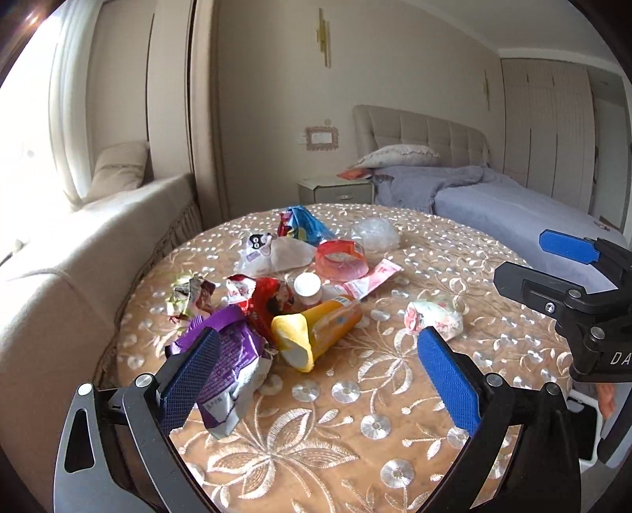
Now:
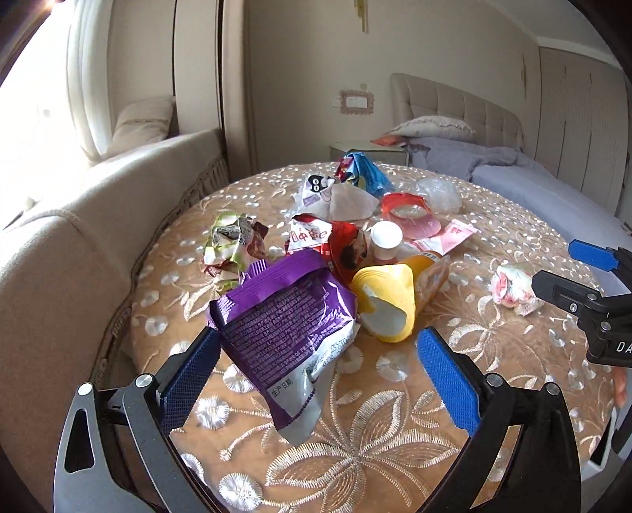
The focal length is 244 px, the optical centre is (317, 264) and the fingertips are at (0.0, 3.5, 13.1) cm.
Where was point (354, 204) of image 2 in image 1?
[294, 254]
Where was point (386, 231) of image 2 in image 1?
[305, 282]
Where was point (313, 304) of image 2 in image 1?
[233, 346]
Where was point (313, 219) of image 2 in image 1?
[244, 278]
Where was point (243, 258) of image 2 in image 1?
[192, 311]
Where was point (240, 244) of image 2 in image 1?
[189, 301]
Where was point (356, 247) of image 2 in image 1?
[279, 298]
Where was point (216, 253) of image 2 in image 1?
[175, 307]
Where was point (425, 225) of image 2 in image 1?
[357, 267]
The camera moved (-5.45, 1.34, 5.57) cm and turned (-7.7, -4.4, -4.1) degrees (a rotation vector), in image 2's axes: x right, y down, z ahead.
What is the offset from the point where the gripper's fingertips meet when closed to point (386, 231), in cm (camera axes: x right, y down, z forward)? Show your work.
Same point in image 1: (305, 282)
Lens distortion: small
Corrected for the turn = (305, 282) rotated by (7.7, 4.4, 4.1) degrees = (324, 249)
Shift in x = 324 − 386 = -62 px
Pixels from centre = 324 − 317 = 7 px
Depth = (focal length × move right − pixels from centre × move ahead) / shift = (244 × (-5.45) − 7 × 5.57) / (-62) = (-1329.8 − 38.99) / (-62) = -1368.79 / (-62) = 22.1 cm
Right of the camera ≈ 6.4 cm
Down from the camera ≈ -3.0 cm
From the fingertips = (right, down, depth) − fingertips = (6.4, -3.0, 22.1) − (0.0, 3.5, 13.1) = (6.4, -6.5, 9.0) cm
Between the fingers? no
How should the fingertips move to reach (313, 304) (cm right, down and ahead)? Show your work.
Same point in image 1: (233, 346)
Lens distortion: too large to triangulate
Depth by eye ≈ 13.7 cm
Right of the camera = (x − centre x) × depth / focal length = (313 − 317) × 13.7 / 244 = -0.2 cm
Down from the camera = (y − centre y) × depth / focal length = (304 − 264) × 13.7 / 244 = 2.2 cm
From the fingertips = (right, down, depth) − fingertips = (-0.2, 2.2, 13.7) − (0.0, 3.5, 13.1) = (-0.2, -1.3, 0.6) cm
Between the fingers? maybe
